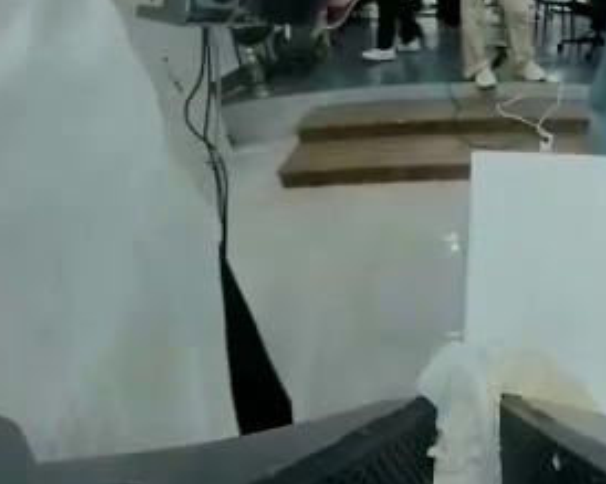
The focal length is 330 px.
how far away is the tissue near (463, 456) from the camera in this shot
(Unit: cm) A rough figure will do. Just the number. 9
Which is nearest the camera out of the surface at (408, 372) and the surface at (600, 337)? surface at (600, 337)
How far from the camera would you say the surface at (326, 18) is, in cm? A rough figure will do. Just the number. 19
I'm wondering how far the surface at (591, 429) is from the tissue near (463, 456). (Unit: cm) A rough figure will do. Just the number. 4
